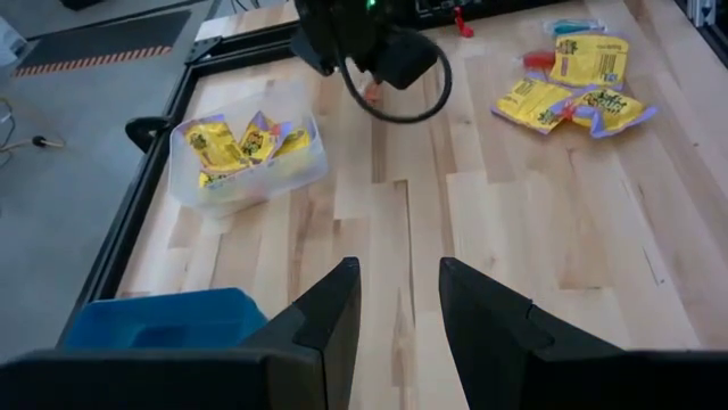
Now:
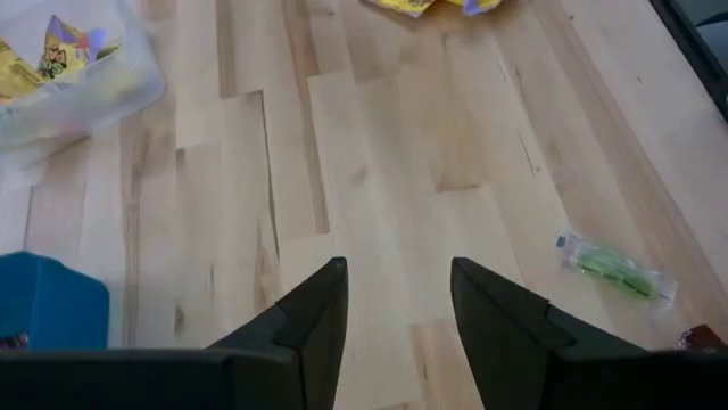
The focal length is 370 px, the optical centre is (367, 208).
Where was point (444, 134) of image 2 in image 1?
[568, 238]
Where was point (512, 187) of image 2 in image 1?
[635, 294]
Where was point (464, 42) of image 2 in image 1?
[589, 158]
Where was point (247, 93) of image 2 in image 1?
[394, 181]
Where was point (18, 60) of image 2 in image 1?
[233, 142]
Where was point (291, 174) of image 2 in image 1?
[429, 254]
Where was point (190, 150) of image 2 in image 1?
[345, 222]
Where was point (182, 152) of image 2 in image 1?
[338, 222]
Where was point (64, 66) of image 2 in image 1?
[259, 147]
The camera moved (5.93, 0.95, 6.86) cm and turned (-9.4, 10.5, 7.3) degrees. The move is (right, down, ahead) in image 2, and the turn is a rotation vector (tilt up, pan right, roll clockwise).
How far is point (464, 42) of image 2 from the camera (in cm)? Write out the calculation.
Match in image 1: (589, 158)
Lens distortion: small
Without the rotation = (589, 158) rotated by (9.4, -10.5, -7.3) degrees = (501, 79)
Parallax in x = 501 - 464 = 37 px
Pixels from centre = 501 - 367 = 134 px
Depth = (focal length * move right - pixels from centre * move ahead) / parallax = (370 * 5.93 - 134 * 6.86) / 37 = (2194.1 - 919.24) / 37 = 1274.86 / 37 = 34.5 cm
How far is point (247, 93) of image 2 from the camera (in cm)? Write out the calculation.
Match in image 1: (394, 181)
Lens distortion: small
Without the rotation = (394, 181) rotated by (9.4, -10.5, -7.3) degrees = (318, 119)
Parallax in x = 318 - 247 = 71 px
Pixels from centre = 318 - 367 = -49 px
Depth = (focal length * move right - pixels from centre * move ahead) / parallax = (370 * 5.93 - (-49) * 6.86) / 71 = (2194.1 - (-336.14)) / 71 = 2530.24 / 71 = 35.6 cm
